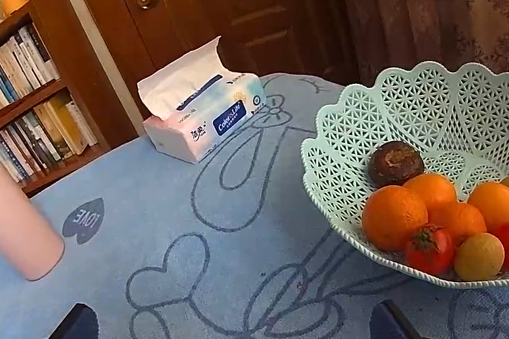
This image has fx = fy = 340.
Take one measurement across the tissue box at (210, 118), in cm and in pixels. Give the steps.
Real size ≈ 6.6 cm
Opposite edges: (193, 92), (224, 139)
Apparent size = √((224 - 193)² + (139 - 92)²) = 56 px
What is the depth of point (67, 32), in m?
0.872
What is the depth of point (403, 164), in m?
0.226
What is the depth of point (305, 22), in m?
1.005
